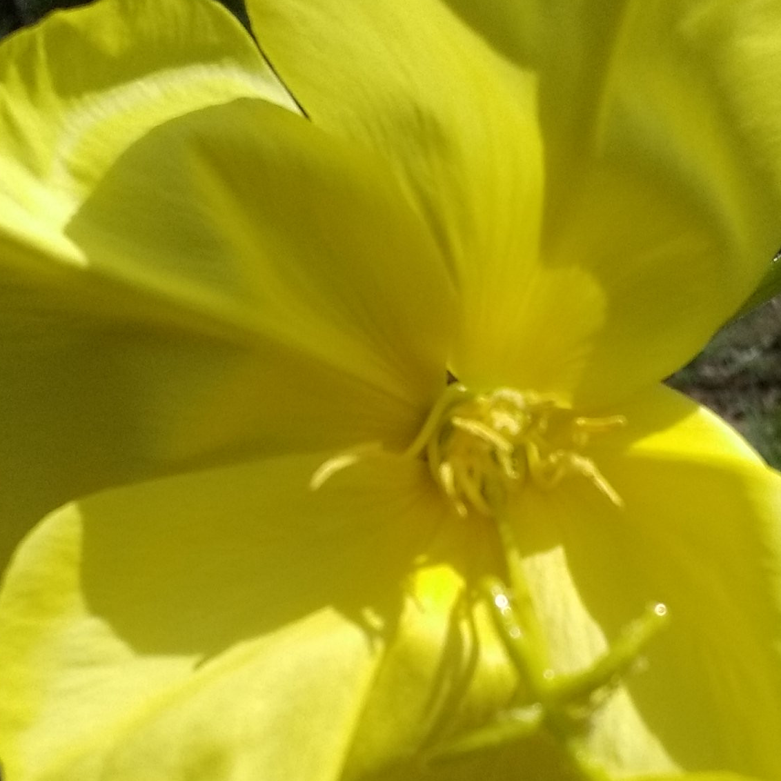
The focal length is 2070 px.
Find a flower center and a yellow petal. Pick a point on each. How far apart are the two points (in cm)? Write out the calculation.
Flower center: pixel (506, 444), depth: about 16.1 cm
Yellow petal: pixel (567, 50), depth: about 14.9 cm
Gap across the image: about 2.9 cm
Depth gap = 16.1 - 14.9 = 1.2 cm
Straight-line distance = sqrt(gap across the image^2 + depth gap^2) = sqrt(2.9^2 + 1.2^2) = 3.1 cm
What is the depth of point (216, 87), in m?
0.15
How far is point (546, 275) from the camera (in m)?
0.16
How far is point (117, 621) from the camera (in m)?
0.15
